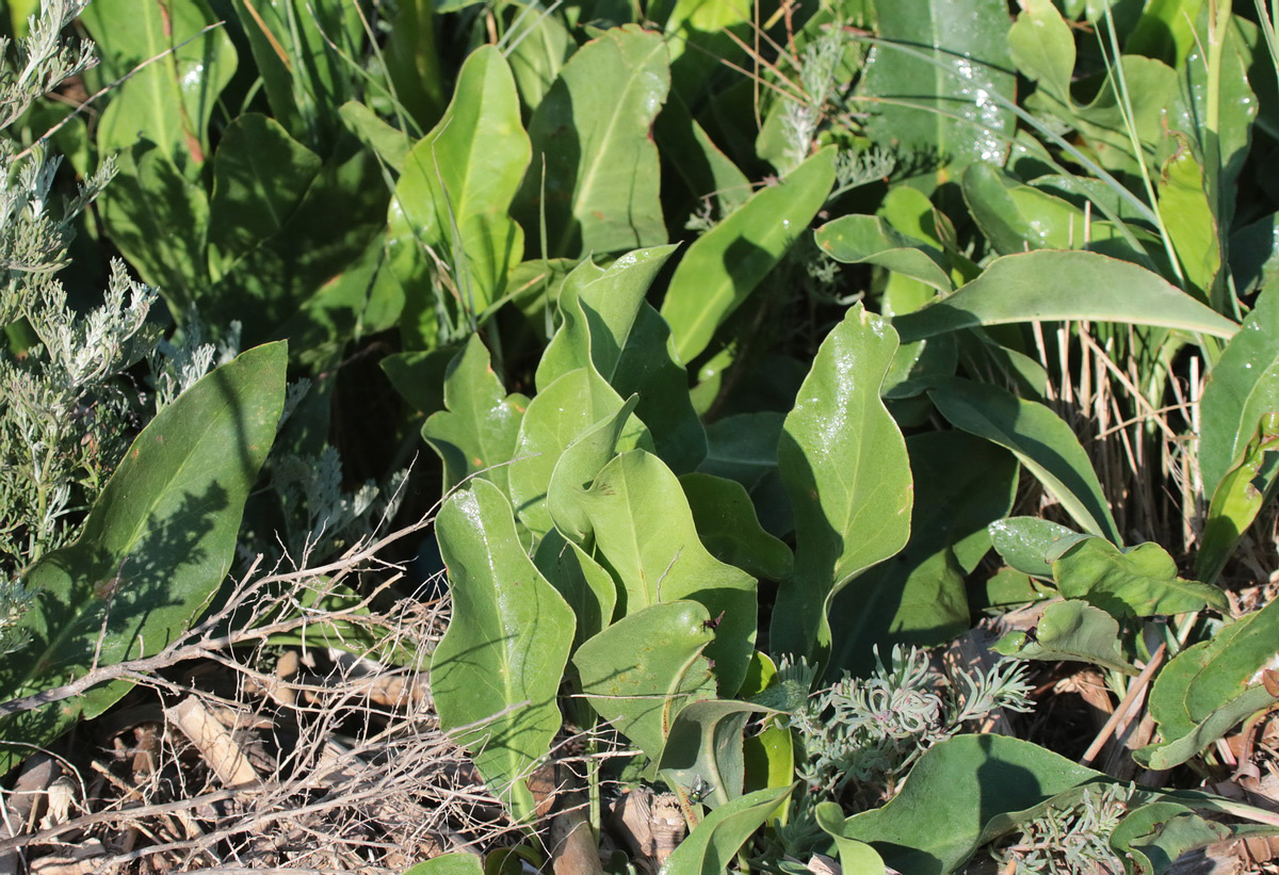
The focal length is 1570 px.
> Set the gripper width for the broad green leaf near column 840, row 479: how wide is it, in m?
approximately 0.053 metres
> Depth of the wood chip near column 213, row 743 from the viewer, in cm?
approximately 65.0 centimetres
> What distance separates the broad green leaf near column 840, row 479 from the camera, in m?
approximately 0.646 metres
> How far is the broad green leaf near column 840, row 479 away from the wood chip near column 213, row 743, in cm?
approximately 28.0 centimetres
